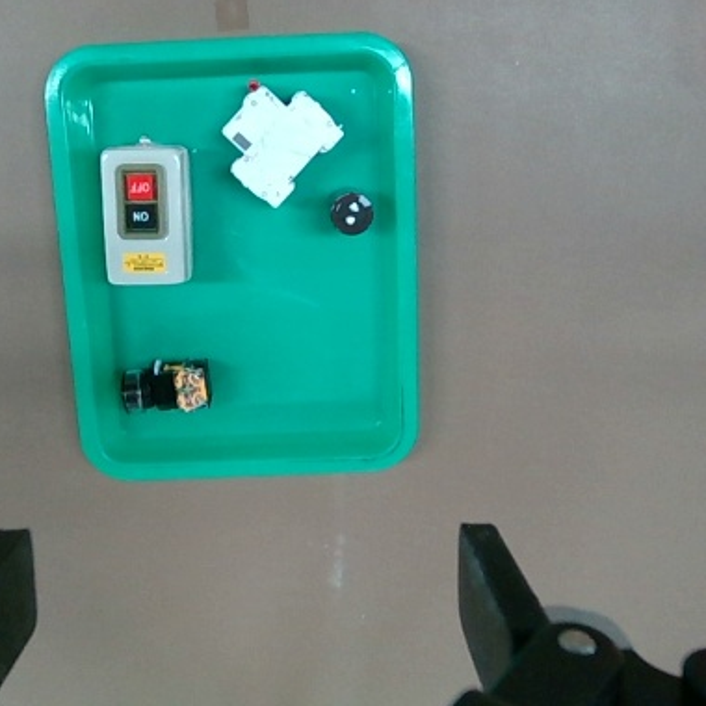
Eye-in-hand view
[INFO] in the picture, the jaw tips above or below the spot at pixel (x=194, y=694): above
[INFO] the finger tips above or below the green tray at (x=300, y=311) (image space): below
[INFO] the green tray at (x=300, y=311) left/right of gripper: right
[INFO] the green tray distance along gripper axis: 406 mm
